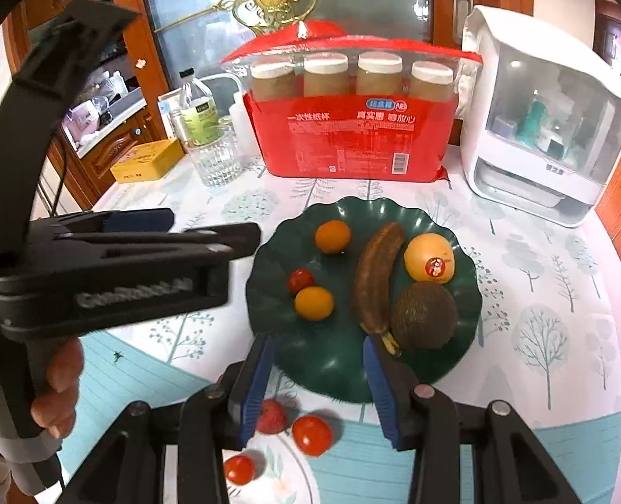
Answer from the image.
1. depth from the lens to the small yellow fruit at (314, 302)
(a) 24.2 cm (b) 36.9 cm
(a) 24.2 cm
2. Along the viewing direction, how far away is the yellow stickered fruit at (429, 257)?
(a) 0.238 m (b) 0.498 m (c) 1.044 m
(a) 0.238 m
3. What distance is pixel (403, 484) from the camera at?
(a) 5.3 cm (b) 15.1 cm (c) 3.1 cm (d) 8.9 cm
(b) 15.1 cm
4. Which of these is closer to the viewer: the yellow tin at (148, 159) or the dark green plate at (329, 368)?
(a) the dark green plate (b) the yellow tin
(a) the dark green plate
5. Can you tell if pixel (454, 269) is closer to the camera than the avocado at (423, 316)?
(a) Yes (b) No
(b) No
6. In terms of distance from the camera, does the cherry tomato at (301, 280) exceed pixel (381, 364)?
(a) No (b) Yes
(b) Yes
